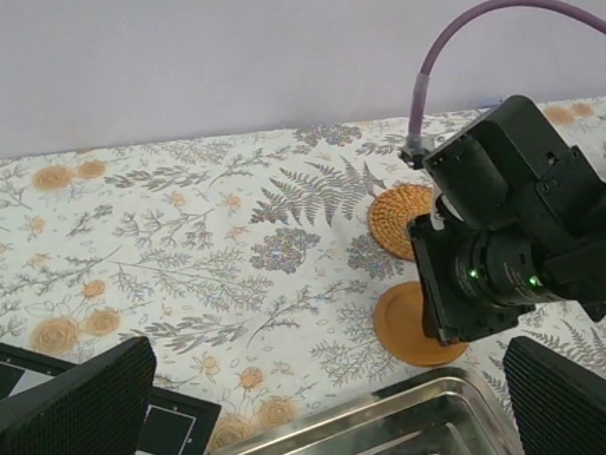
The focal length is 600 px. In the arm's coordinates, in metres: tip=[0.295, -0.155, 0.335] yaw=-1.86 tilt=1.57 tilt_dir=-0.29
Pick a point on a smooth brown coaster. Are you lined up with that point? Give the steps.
Smooth brown coaster: pixel (404, 339)
Where the gripper would land if lowered straight down: below the picture
Error right in the picture ≈ 0.086 m
Error up in the picture ≈ 0.210 m
Picture right, in the arm's axes = (cos(yaw), sin(yaw)) = (cos(-1.86), sin(-1.86)) = (-0.285, -0.958)
Picture up, in the arm's axes = (-sin(yaw), cos(yaw)) = (0.958, -0.285)
Move = error right · picture right + error up · picture up = 0.086 · (-0.285, -0.958) + 0.210 · (0.958, -0.285) = (0.177, -0.142) m
New position = tip + move = (0.295, -0.155) + (0.177, -0.142) = (0.472, -0.297) m
Distance to move = √(0.177² + (-0.142)²) = 0.227 m
Lined up (within 0.02 m)? 0.227 ≥ 0.02, so no
